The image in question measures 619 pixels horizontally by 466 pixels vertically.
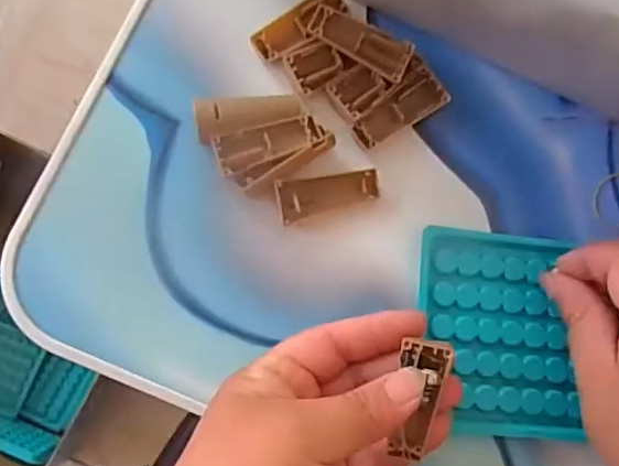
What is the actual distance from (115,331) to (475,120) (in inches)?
8.04

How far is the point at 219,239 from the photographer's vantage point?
0.987 feet

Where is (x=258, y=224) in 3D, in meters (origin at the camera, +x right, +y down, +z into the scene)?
(-0.025, -0.004, 0.306)

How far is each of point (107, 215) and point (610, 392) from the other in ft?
0.772

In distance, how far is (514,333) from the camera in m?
0.302

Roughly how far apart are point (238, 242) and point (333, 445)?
4.45 inches

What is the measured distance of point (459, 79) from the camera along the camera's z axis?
0.321 metres

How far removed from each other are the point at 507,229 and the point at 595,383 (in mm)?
89

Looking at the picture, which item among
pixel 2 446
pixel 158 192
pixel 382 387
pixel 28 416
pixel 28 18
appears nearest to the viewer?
pixel 382 387

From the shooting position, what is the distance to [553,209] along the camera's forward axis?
31.8 centimetres

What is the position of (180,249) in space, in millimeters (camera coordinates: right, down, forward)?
(-60, 8, 296)

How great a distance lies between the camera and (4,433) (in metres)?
0.702

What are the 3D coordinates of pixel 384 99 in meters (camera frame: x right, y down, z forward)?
(0.037, -0.065, 0.311)

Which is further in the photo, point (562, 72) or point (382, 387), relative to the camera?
point (562, 72)

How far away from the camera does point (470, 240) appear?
0.306m

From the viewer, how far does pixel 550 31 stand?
0.276 metres

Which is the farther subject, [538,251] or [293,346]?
[538,251]

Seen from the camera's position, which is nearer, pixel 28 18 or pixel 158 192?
pixel 158 192

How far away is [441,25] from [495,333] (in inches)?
6.12

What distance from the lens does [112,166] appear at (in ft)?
1.009

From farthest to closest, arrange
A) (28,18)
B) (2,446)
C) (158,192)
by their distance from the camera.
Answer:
(28,18)
(2,446)
(158,192)

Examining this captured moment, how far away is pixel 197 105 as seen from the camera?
11.67 inches

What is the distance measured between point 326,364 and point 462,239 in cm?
9.3
